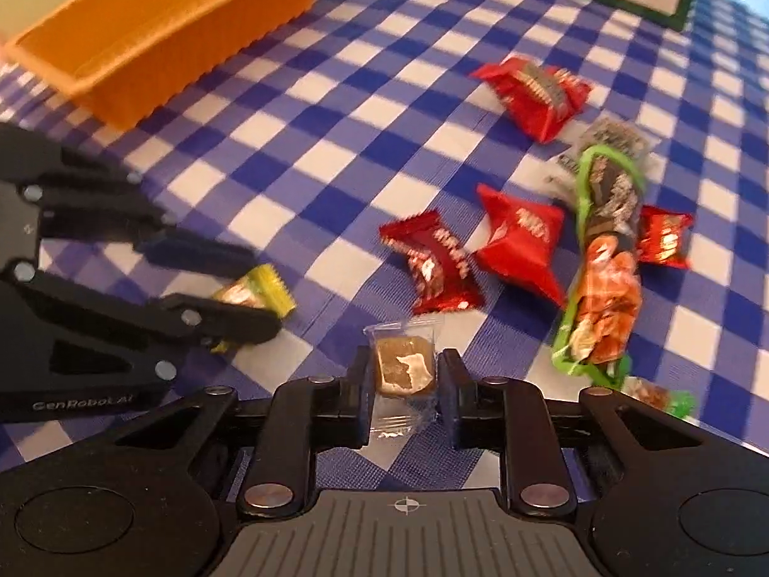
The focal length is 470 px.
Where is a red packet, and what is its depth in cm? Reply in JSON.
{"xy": [437, 258], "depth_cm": 21.0}
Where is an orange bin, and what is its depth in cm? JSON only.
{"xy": [160, 45], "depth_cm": 26.1}
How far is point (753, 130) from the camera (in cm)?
29.6
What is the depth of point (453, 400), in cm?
10.0
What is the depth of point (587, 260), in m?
0.193
